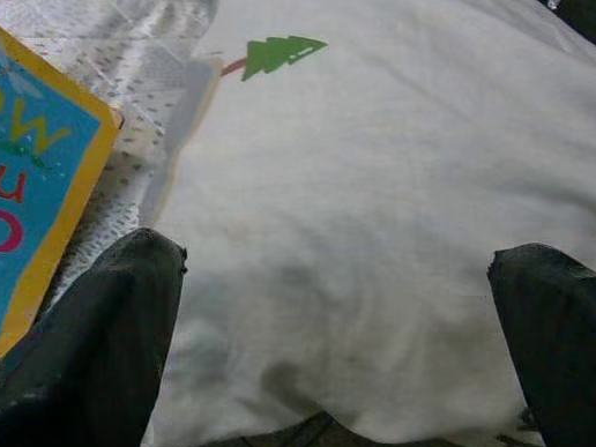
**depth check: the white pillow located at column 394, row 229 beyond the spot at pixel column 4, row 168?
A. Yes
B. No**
B

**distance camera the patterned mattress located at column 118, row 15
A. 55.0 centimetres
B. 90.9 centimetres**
A

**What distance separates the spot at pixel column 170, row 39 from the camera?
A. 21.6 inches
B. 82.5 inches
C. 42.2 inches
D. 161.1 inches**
A

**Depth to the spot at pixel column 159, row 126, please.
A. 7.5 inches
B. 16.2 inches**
B

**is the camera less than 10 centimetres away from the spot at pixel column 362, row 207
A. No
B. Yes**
A

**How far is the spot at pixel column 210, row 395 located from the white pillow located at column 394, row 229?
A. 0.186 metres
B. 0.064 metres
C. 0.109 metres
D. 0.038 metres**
C

